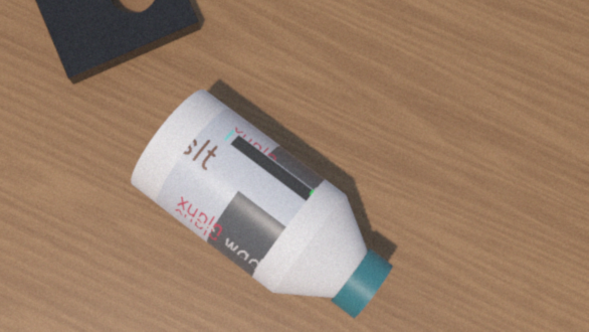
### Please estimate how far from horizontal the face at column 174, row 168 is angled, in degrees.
About 24 deg.

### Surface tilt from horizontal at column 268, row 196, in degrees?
About 8 deg.

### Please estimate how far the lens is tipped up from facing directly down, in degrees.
About 9 deg.

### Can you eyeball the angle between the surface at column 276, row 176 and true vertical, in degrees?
About 62 deg.

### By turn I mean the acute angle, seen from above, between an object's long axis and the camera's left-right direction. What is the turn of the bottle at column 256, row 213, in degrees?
About 37 deg.

